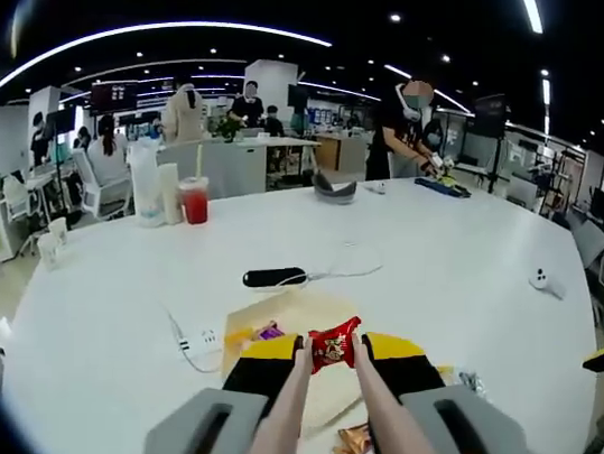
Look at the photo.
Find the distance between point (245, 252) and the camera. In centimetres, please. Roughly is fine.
53 centimetres or so.
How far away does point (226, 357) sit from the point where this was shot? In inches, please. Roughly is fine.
About 10 inches.
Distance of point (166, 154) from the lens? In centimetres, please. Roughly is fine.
About 117 centimetres.
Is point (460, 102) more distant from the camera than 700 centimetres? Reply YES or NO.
NO.
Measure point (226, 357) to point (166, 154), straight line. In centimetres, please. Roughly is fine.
It comes to 129 centimetres.
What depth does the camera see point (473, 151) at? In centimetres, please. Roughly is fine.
Somewhere near 461 centimetres.
